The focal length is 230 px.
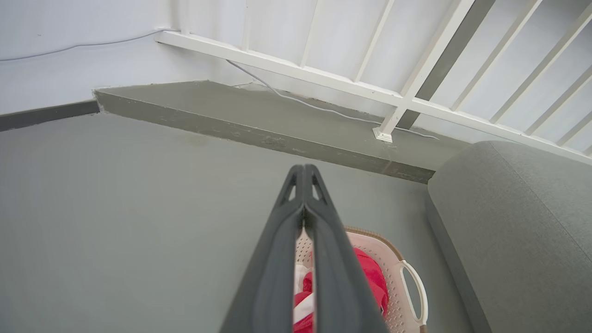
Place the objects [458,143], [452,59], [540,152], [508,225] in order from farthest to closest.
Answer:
[458,143] > [452,59] > [540,152] > [508,225]

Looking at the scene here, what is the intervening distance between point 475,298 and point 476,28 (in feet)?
2.997

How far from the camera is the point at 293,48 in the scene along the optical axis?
0.949 m

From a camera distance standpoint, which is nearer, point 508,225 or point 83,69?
point 508,225

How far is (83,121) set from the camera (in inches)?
27.22

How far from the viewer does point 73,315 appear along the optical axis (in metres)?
0.374

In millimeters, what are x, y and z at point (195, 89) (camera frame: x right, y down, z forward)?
(-371, -257, 838)

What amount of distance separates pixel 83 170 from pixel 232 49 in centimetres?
54.4

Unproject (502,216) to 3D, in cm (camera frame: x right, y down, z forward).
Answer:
(43.9, 12.2, 46.5)

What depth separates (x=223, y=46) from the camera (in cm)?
72.4

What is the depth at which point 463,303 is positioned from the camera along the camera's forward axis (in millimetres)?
565

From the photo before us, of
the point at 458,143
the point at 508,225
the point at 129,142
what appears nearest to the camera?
the point at 508,225

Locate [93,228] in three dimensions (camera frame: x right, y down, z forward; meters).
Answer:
(-0.447, 0.154, 0.483)

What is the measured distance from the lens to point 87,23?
57.1cm

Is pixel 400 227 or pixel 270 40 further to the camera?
pixel 270 40

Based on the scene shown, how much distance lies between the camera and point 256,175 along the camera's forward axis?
0.711m

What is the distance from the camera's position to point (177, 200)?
0.587 metres

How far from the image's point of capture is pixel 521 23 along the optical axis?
64.3 centimetres

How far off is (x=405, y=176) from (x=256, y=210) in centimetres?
59.4

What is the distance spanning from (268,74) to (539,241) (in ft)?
3.238

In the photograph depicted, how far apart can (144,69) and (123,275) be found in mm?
639

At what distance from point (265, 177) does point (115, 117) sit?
53.9 centimetres
